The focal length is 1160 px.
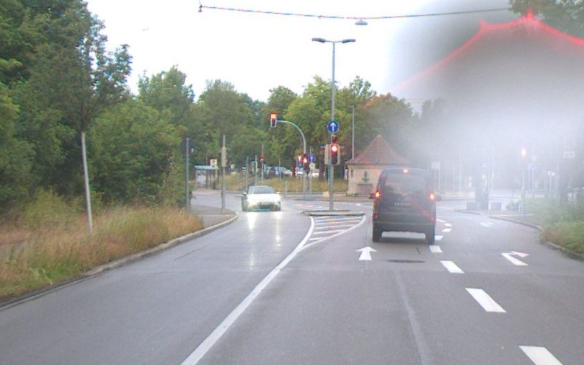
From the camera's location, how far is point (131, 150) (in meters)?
50.7

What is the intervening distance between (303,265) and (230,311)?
7508 mm

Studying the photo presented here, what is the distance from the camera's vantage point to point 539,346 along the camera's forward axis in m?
10.7

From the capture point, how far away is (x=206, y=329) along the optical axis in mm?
11922

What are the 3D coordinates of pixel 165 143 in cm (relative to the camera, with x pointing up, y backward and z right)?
(169, -5347, -568)

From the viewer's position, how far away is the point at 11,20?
4125 cm

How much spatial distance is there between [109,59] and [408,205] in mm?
9118

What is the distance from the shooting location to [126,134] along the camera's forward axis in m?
50.7

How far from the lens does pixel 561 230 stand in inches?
1064

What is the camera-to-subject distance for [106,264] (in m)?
21.1

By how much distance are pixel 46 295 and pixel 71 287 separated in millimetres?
1516

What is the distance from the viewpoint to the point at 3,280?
53.2 ft

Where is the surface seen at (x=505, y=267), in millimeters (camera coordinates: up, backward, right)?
(-1459, -20800, 3846)

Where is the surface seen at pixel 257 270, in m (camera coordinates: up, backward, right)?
(-1.39, -19.23, -0.56)

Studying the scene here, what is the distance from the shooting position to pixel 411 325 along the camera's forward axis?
12.0 metres
